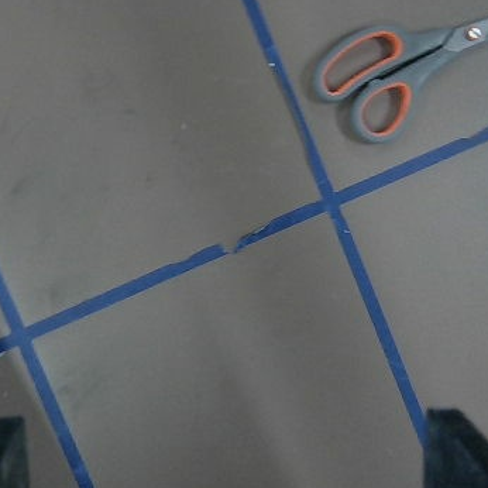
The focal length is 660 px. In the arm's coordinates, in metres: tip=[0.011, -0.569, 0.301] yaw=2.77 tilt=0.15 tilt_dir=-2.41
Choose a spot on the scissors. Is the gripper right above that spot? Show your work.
Scissors: pixel (415, 57)
Spot straight below the gripper: (164, 285)
Error right in the image ~ 0.181 m
Error up in the image ~ 0.158 m
Image right, in the arm's axes = (cos(yaw), sin(yaw)) = (cos(2.77), sin(2.77)) = (-0.932, 0.363)
Image up, in the arm's axes = (-sin(yaw), cos(yaw)) = (-0.363, -0.932)
Move = error right * image right + error up * image up = 0.181 * (-0.932, 0.363) + 0.158 * (-0.363, -0.932) = (-0.226, -0.082) m
Goal = tip + move = (0.011, -0.569) + (-0.226, -0.082) = (-0.215, -0.651) m
Distance to move = sqrt((-0.226)**2 + (-0.082)**2) = 0.240 m
Lined up (within 0.02 m)? 0.240 >= 0.02, so no
